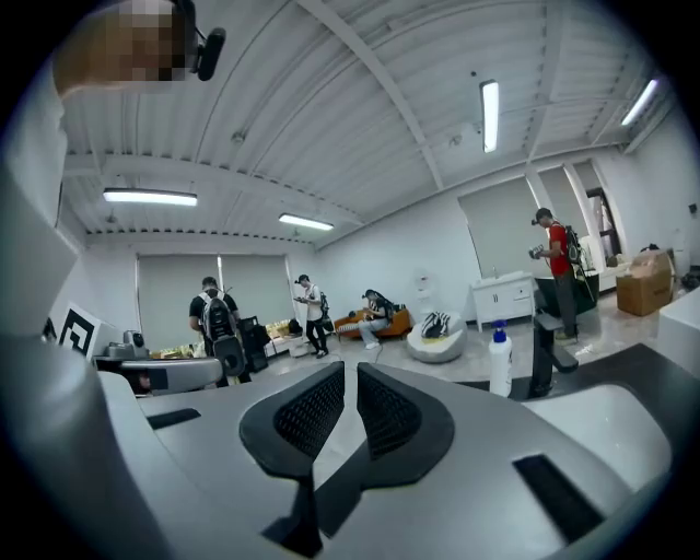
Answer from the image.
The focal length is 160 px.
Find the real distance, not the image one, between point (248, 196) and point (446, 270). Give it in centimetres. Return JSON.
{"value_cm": 369.5}
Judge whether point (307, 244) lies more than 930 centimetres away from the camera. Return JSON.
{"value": false}
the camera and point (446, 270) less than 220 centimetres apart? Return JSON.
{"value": false}
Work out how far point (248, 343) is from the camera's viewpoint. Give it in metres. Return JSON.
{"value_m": 2.750}
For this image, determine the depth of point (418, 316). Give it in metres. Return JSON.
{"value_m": 3.337}
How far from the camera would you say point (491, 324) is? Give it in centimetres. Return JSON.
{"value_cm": 230.6}
